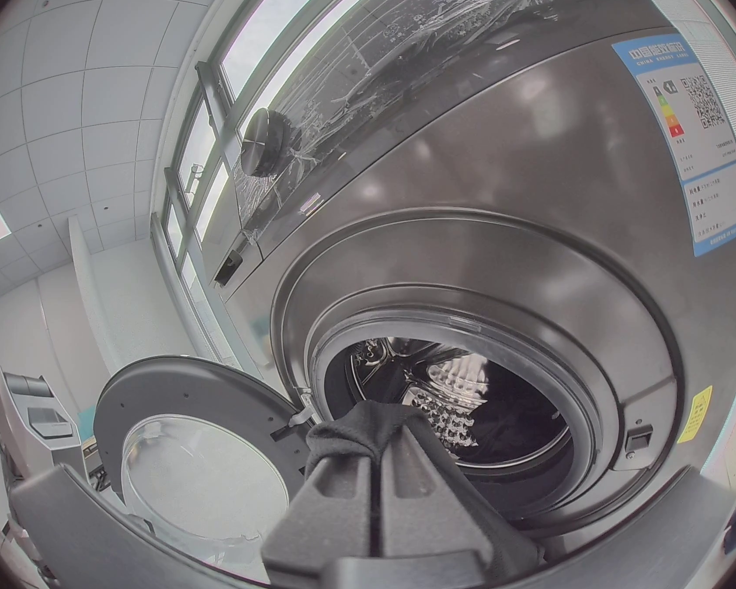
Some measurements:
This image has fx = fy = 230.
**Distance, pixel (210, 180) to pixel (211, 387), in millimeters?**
2116 mm

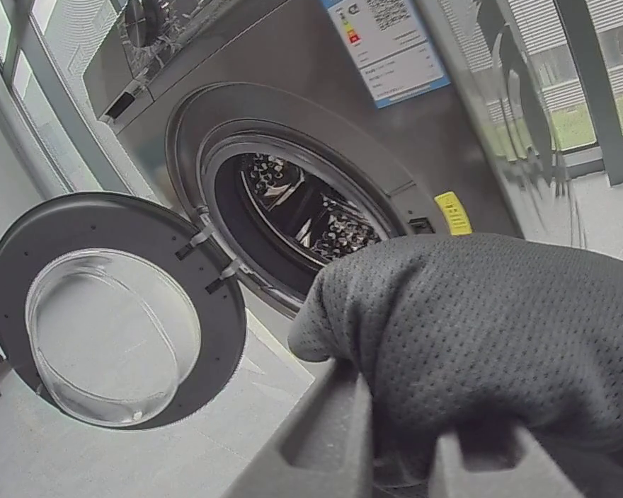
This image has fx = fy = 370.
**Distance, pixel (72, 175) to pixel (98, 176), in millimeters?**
839 mm

